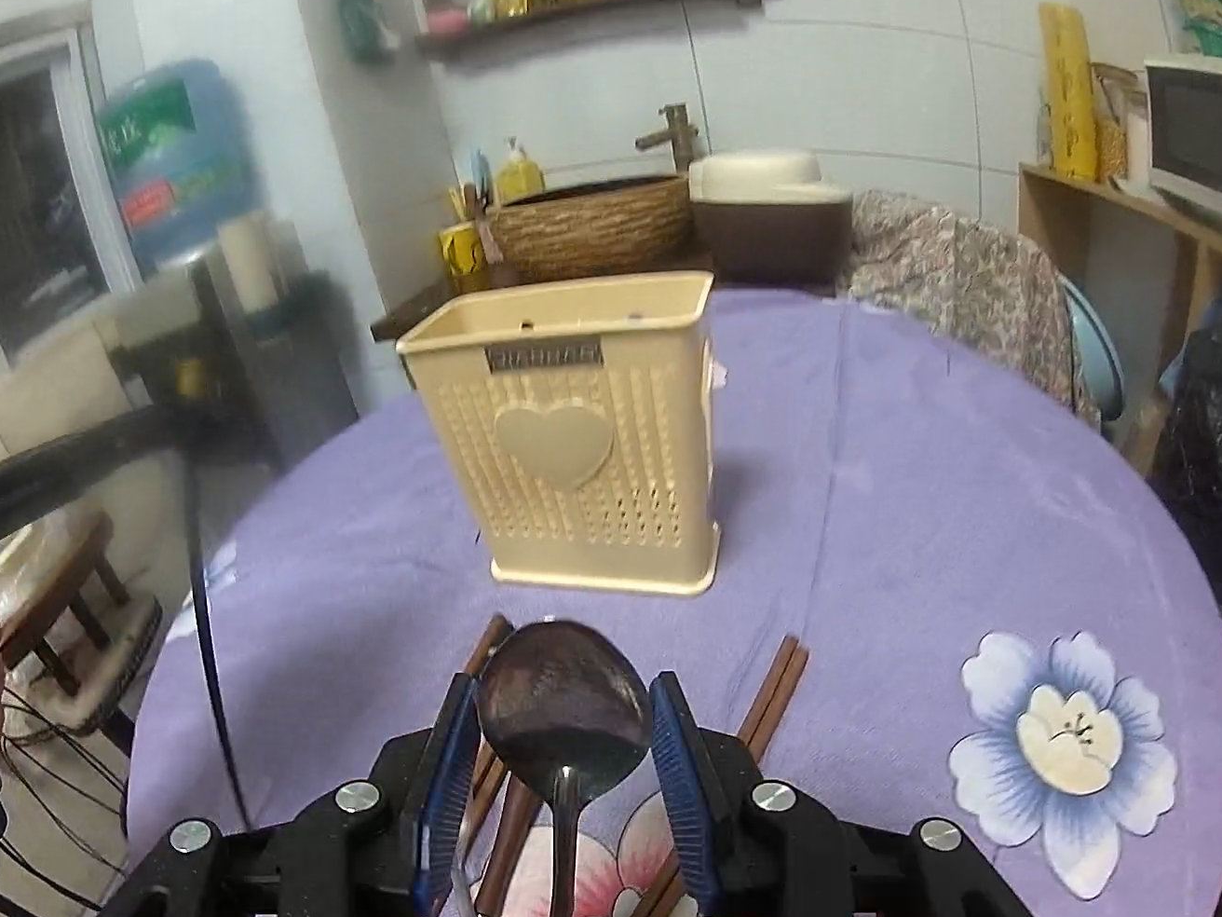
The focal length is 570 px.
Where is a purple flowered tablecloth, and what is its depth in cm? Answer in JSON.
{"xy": [935, 521], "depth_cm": 29.9}
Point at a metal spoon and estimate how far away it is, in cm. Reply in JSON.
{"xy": [563, 698], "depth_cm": 10.9}
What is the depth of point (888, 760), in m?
0.206
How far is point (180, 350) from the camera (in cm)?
83.7
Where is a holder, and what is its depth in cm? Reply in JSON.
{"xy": [590, 445], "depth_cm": 25.6}
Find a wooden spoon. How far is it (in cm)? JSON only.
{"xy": [511, 837], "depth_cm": 21.4}
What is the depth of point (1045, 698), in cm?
19.6
